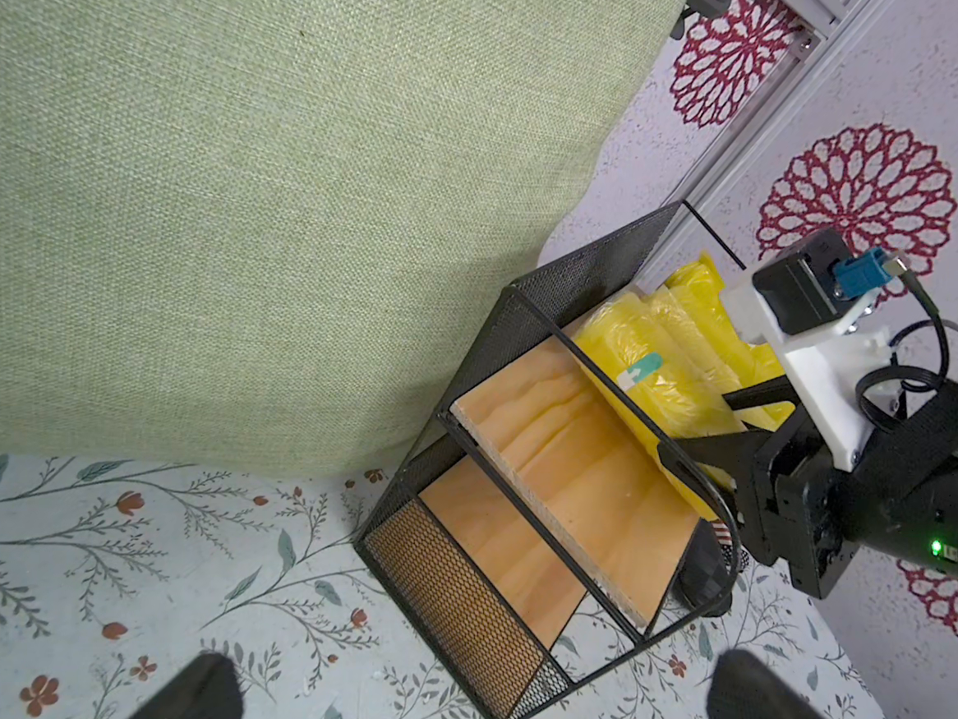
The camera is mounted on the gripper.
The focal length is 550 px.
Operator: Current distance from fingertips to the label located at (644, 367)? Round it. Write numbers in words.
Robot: eleven inches
